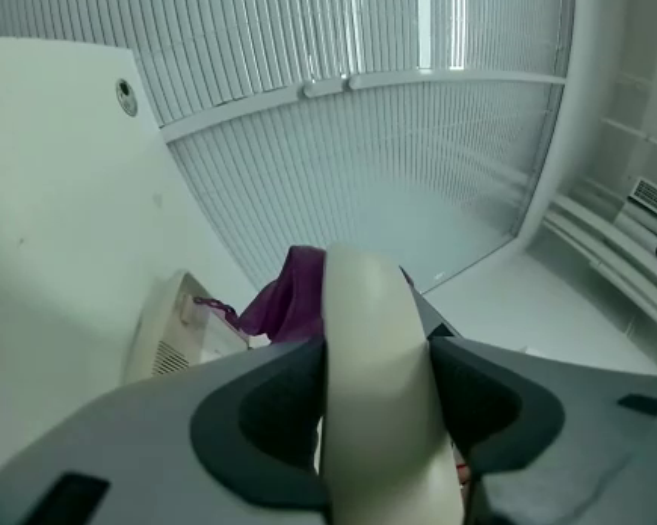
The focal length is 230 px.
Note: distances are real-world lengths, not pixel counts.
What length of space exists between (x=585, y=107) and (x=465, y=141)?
3.917 feet

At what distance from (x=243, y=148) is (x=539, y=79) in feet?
3.86

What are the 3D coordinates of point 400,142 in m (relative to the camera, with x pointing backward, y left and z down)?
(-0.600, -0.208, -0.362)

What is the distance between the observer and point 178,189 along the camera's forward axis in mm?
447

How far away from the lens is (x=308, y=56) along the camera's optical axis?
1.280ft

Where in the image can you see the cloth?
(292, 290)

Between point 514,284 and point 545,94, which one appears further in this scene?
point 514,284

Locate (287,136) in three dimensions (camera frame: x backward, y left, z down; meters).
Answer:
(-0.512, 0.110, -0.301)

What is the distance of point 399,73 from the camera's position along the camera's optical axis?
17.26 inches

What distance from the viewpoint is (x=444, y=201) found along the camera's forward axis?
0.83 meters

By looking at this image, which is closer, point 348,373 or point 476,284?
point 348,373

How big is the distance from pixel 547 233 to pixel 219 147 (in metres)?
2.51

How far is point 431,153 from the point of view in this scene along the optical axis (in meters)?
0.65

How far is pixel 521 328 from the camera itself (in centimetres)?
118.0

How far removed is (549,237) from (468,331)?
4.525 feet

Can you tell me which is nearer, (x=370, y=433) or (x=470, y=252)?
(x=370, y=433)

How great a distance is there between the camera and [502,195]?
37.39 inches

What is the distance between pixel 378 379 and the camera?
0.08m
